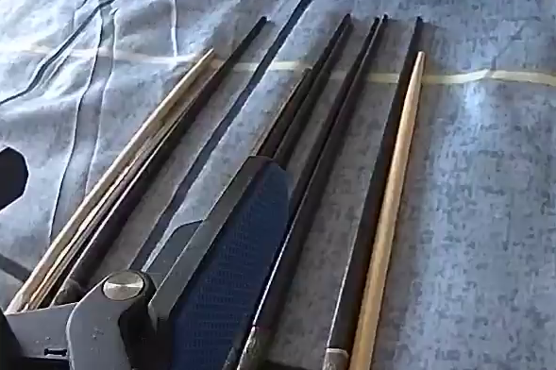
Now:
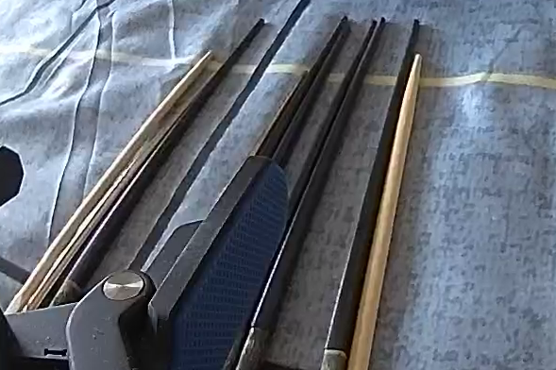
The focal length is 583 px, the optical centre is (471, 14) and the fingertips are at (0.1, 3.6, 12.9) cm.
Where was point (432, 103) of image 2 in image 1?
[434, 100]
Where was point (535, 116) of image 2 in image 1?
[538, 113]
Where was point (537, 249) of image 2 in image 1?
[540, 247]
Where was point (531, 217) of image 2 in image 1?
[535, 215]
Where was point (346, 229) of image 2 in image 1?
[348, 228]
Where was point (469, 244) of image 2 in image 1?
[471, 243]
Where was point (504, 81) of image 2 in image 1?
[507, 78]
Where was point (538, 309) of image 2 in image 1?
[541, 307]
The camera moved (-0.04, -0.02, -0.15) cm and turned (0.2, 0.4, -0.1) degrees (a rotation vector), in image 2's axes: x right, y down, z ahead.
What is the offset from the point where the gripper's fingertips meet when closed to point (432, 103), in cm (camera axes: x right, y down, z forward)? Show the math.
Match in image 1: (434, 100)
Lens distortion: small
Corrected for the turn = (434, 100) rotated by (-0.2, -0.4, 0.1) degrees = (430, 102)
Disparity in x = 430 - 432 = -2 px, too small to triangulate
Depth ≈ 27.1 cm
Right of the camera = (x - centre x) · depth / focal length = (432 - 471) · 27.1 / 583 = -1.8 cm
Down from the camera = (y - centre y) · depth / focal length = (103 - 14) · 27.1 / 583 = 4.1 cm
From the fingertips = (right, down, depth) - fingertips = (-1.8, 4.1, 27.1) - (0.1, 3.6, 12.9) = (-1.9, 0.5, 14.2) cm
Between the fingers? no
